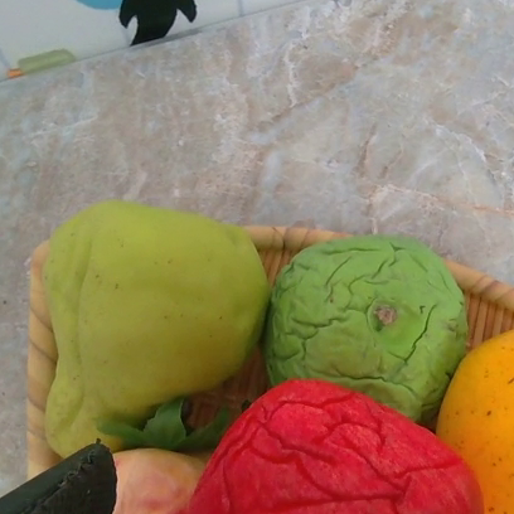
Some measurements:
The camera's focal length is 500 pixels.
### Please check if the fingers are aligned to the woven tan plate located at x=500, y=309 within 35mm. (Y/N)
N.

### How far forward must the end effector still travel before its fingertips come level with the yellow-green fruit located at x=159, y=291?
41mm.

### How far are the fingers' ends from the mottled red fruit located at x=329, y=498?
6mm.

### how much do i slide the jaws over and up or down so they're lined up on the yellow-green fruit located at x=159, y=291
Left: 42mm, up: 18mm.

### Distance the end effector must still advance to come level with the woven tan plate?
99mm.

